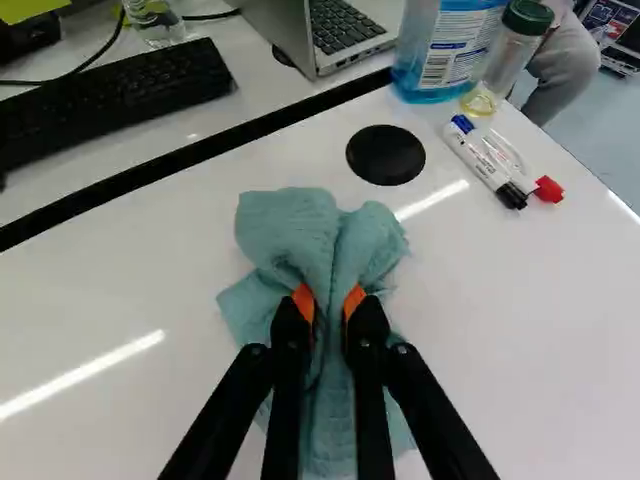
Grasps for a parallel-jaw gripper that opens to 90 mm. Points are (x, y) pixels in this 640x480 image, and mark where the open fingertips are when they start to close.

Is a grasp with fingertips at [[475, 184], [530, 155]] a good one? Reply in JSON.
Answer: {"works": true}

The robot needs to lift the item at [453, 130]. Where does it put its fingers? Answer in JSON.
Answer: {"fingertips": [[465, 175], [520, 150]]}

